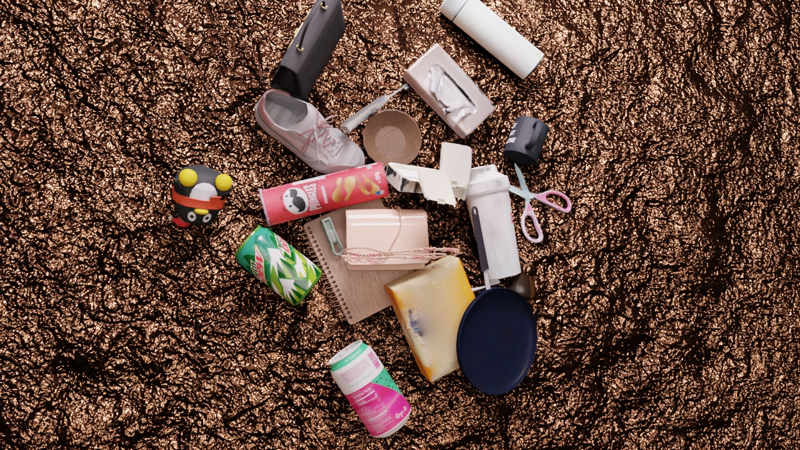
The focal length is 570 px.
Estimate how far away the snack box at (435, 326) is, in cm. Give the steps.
Edges: (416, 270), (457, 369)
Physical size across the line of sight ≈ 20.2 cm
Apparent size = √((457 − 416)² + (369 − 270)²) = 107 px
Depth = focal length × physical size / apparent size = 570 × 20.2 / 107 = 107.6 cm
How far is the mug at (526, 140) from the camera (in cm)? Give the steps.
Edges: (534, 118), (517, 163)
Physical size across the line of sight ≈ 9.8 cm
Apparent size = √((534 − 517)² + (163 − 118)²) = 48 px
Depth = focal length × physical size / apparent size = 570 × 9.8 / 48 = 116.4 cm
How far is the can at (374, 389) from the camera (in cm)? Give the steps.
Edges: (343, 348), (397, 430)
Physical size across the line of sight ≈ 18.0 cm
Apparent size = √((397 − 343)² + (430 − 348)²) = 98 px
Depth = focal length × physical size / apparent size = 570 × 18.0 / 98 = 104.7 cm
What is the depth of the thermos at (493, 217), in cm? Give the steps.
Edges: (482, 165), (497, 283)
Physical size across the line of sight ≈ 23.5 cm
Apparent size = √((497 − 482)² + (283 − 165)²) = 119 px
Depth = focal length × physical size / apparent size = 570 × 23.5 / 119 = 112.6 cm
